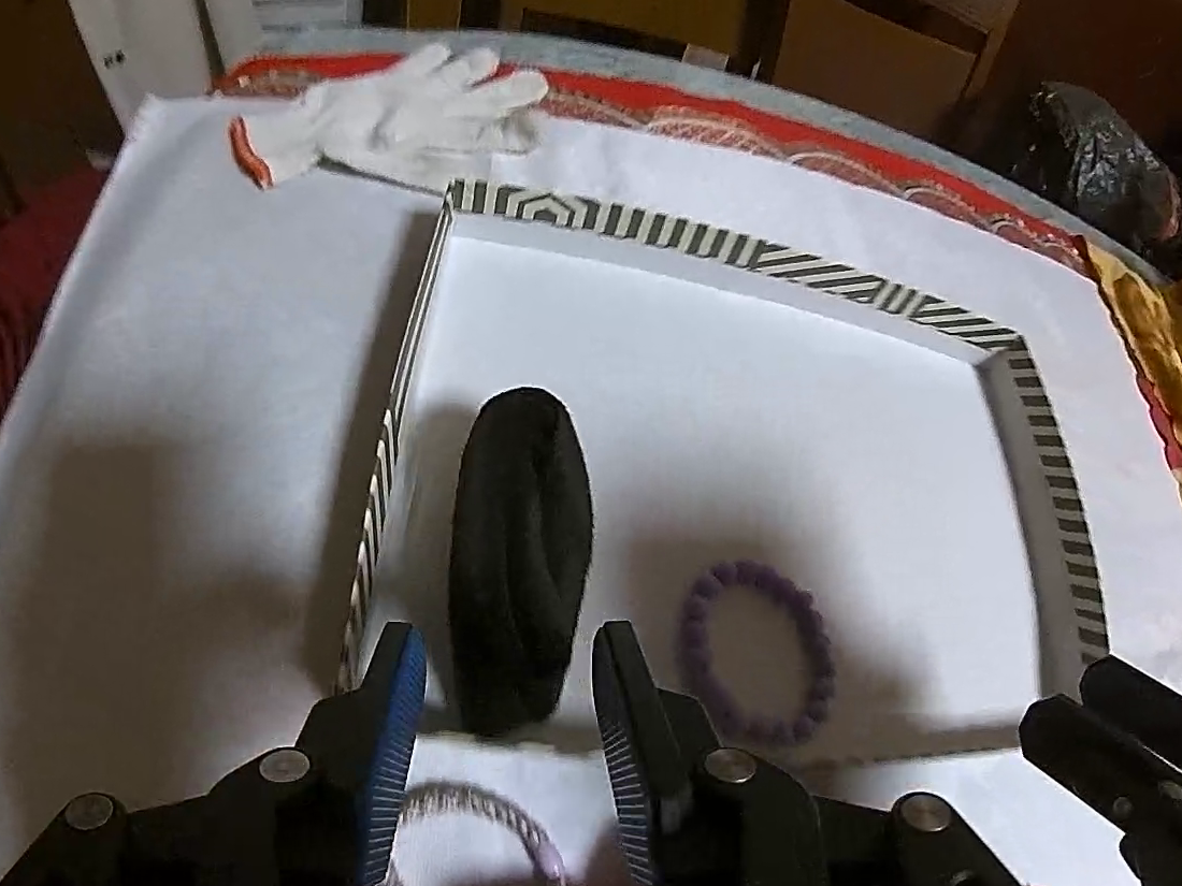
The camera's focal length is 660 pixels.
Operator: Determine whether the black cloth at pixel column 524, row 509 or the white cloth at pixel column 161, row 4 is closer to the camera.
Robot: Pretty sure it's the black cloth.
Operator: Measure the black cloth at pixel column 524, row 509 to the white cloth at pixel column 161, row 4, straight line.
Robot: About 31.4 inches.
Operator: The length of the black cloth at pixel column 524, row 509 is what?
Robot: Approximately 4.1 inches.
